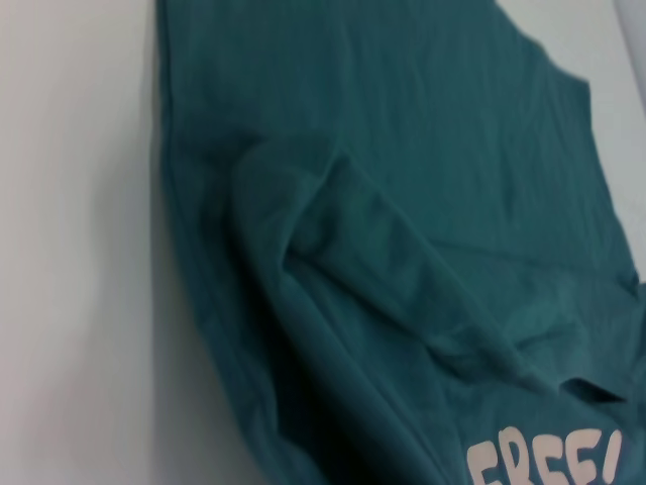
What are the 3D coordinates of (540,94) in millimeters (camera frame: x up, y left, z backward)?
(138, -205, -566)

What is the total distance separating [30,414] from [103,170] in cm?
8.5

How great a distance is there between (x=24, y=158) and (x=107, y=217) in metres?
0.03

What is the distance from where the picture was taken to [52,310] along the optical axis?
18.9 cm

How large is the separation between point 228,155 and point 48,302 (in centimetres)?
10.0

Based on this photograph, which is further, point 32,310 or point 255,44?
point 255,44

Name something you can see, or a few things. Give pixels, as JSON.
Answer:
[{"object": "shirt", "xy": [404, 252]}]

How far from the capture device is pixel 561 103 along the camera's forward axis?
1.969ft

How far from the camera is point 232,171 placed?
0.26m

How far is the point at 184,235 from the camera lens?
0.756 feet

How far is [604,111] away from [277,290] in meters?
0.59

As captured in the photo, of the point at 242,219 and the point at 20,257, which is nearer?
the point at 20,257

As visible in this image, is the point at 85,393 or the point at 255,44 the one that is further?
the point at 255,44

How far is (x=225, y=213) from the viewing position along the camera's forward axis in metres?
0.25

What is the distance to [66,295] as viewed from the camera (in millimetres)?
194

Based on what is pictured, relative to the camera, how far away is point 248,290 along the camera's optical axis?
9.60 inches

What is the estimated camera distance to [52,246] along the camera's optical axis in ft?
0.64

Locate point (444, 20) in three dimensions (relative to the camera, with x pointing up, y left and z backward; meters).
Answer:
(0.168, -0.096, -0.463)
